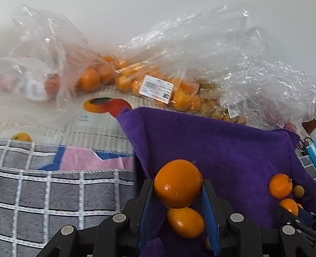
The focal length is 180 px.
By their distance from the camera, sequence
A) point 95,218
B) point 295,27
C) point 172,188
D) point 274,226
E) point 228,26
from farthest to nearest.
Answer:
point 295,27 → point 228,26 → point 274,226 → point 95,218 → point 172,188

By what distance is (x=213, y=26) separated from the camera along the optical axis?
0.256m

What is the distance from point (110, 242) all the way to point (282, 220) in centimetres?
21.9

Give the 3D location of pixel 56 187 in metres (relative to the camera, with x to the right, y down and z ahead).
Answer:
(-0.117, 0.063, 0.166)

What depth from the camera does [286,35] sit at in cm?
31.6

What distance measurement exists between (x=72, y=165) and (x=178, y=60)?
0.241 metres

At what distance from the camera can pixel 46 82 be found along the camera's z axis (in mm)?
212

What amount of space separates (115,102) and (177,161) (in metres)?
0.207

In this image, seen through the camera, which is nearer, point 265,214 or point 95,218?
point 95,218

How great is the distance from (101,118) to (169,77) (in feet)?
0.447

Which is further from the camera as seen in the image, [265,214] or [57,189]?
[265,214]

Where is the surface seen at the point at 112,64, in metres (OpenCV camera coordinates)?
(-0.087, -0.121, 0.311)

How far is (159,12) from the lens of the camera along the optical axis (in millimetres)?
293

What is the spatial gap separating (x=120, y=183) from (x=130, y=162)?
3.2 cm

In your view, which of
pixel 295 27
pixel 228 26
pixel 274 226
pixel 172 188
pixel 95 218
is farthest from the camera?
pixel 295 27

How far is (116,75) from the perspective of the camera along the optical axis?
310mm

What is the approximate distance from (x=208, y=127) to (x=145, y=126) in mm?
104

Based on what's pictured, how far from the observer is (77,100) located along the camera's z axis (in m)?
0.268

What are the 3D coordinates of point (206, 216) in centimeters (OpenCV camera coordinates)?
(2.6, 4.8, 8.5)

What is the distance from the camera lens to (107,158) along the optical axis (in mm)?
213

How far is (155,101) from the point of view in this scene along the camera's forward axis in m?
0.308

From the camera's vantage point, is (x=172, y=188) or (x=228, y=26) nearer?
(x=172, y=188)

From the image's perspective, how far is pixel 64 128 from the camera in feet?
0.742
